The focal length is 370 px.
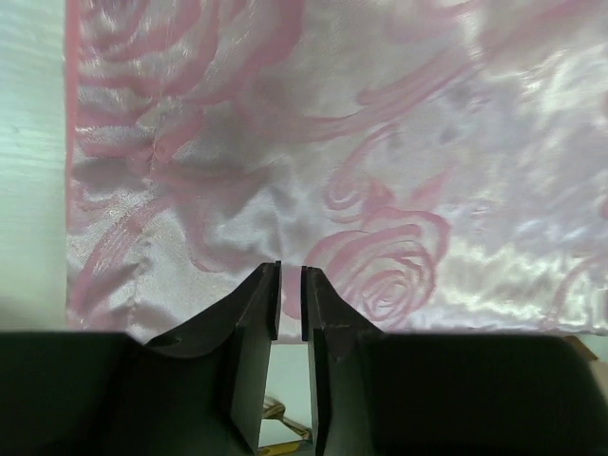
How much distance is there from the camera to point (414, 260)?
0.24 metres

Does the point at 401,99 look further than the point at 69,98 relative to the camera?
Yes

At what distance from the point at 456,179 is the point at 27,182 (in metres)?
0.20

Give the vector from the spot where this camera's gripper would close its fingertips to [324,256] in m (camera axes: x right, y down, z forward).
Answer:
(0.018, -0.002, 0.062)

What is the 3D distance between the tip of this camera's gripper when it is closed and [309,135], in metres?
0.06

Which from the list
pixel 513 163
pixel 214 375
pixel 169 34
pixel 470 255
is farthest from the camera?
pixel 470 255

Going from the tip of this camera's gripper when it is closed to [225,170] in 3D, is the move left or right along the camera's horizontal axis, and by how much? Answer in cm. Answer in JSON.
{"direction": "left", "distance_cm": 2.7}

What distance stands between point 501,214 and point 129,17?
226 millimetres

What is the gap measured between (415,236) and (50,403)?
0.21 meters

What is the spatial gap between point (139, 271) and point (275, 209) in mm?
72

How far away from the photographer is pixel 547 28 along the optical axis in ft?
0.54

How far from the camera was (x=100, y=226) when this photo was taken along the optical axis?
156mm

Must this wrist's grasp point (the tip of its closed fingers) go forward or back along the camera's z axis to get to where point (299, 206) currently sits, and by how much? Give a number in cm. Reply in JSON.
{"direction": "forward", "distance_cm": 3.7}

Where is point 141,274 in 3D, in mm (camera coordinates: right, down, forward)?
(-78, 20, 179)

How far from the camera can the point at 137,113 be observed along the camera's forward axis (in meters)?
0.13

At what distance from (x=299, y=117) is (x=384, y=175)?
0.06 m

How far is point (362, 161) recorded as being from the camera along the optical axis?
18.1 cm

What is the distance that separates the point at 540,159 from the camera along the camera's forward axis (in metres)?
0.21

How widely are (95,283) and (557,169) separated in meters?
0.26

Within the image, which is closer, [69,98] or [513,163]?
[69,98]

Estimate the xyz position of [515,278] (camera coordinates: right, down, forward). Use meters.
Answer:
(0.167, 0.037, 0.293)

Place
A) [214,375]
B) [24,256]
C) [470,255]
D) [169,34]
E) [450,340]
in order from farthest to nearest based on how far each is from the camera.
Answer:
[470,255], [24,256], [169,34], [214,375], [450,340]

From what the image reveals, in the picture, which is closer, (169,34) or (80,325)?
(169,34)

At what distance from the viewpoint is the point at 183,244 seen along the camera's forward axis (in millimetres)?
177

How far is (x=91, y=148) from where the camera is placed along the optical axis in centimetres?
13.5

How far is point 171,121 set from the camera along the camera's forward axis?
5.44 inches

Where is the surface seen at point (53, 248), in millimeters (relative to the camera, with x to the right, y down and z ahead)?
(-110, 7, 162)
